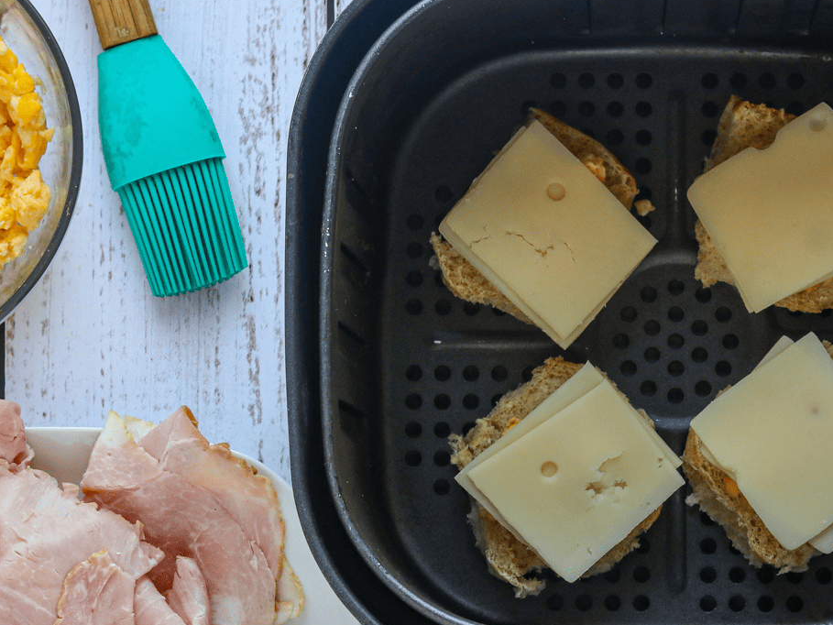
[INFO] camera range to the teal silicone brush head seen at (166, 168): 19.5 in
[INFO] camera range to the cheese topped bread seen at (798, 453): 18.9 in
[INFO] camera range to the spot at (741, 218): 18.9 in
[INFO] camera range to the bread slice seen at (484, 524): 19.3 in
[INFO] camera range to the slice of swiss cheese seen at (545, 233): 19.1 in
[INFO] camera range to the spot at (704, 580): 19.4 in
